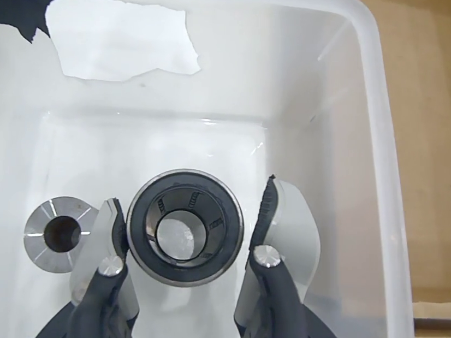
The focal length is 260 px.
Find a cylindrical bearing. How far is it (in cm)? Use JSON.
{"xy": [57, 228], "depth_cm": 13.4}
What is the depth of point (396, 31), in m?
0.227
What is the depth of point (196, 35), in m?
0.127
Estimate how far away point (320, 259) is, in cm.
13.2
